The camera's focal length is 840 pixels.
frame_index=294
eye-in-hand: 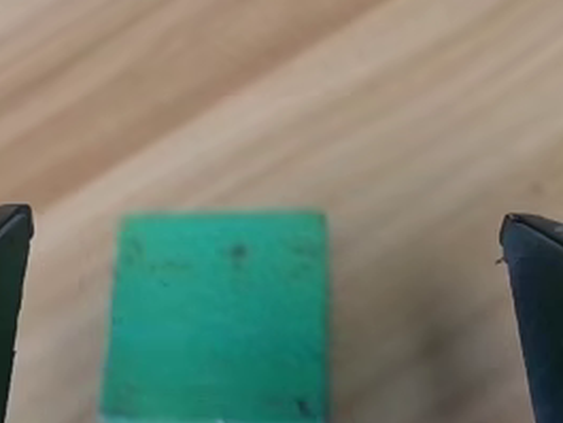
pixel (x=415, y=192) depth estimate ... 20 cm
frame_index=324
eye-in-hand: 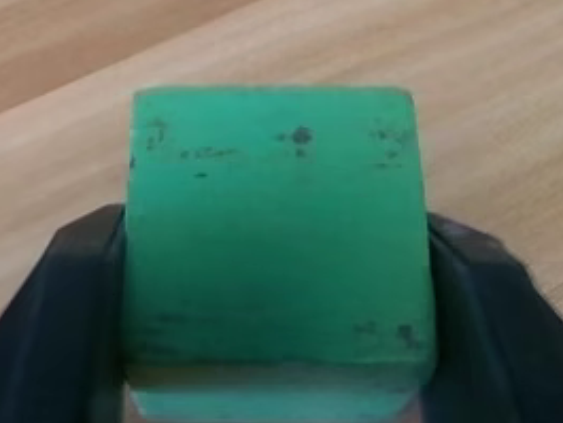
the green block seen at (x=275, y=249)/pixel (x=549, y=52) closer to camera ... the green block seen at (x=275, y=249)
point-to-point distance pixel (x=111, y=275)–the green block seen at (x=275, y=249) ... 2 cm
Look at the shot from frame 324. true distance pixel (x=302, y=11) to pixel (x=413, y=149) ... 7 cm
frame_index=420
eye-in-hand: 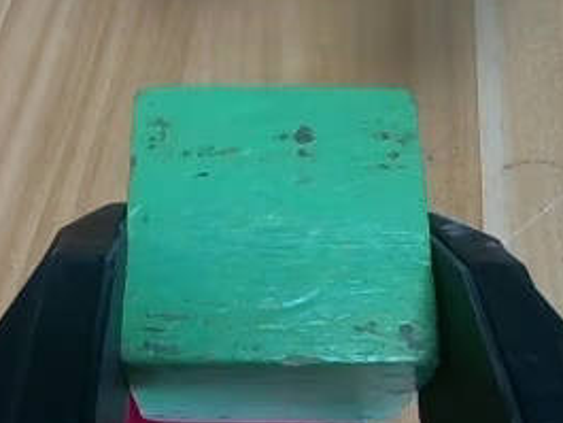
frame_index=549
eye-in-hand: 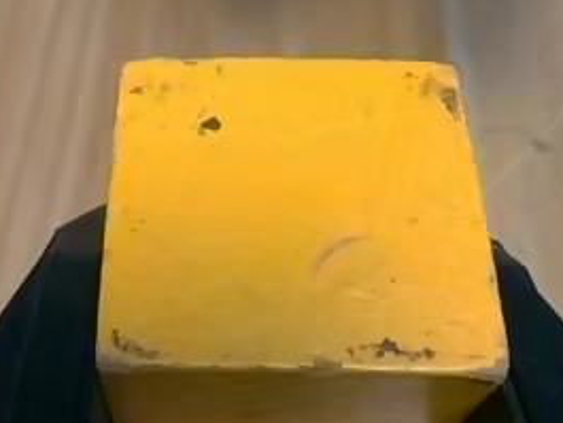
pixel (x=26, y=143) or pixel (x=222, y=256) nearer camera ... pixel (x=222, y=256)
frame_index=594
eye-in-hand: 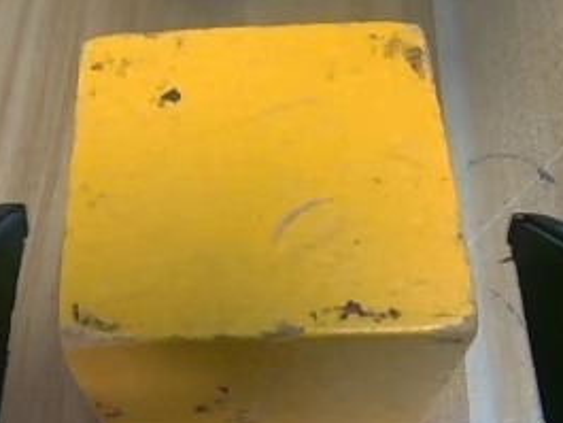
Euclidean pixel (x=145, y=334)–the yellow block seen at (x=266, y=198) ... 2 cm
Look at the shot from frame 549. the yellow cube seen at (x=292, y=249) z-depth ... 9 cm
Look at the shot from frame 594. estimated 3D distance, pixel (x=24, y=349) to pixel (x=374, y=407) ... 12 cm
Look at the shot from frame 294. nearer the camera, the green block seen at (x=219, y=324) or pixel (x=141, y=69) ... the green block seen at (x=219, y=324)
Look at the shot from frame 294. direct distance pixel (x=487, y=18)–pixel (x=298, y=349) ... 12 cm
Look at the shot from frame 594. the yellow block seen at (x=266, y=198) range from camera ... 9 cm
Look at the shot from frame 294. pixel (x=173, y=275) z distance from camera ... 15 cm
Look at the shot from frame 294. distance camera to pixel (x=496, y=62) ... 21 cm
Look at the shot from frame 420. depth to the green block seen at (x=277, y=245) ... 11 cm
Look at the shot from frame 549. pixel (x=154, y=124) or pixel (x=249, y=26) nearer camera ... pixel (x=154, y=124)
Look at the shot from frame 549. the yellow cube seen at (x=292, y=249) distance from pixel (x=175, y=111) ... 2 cm
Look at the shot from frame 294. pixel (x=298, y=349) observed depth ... 14 cm
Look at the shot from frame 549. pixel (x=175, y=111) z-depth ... 10 cm
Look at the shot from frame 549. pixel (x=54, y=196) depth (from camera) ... 26 cm
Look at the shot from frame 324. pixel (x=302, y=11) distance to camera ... 18 cm
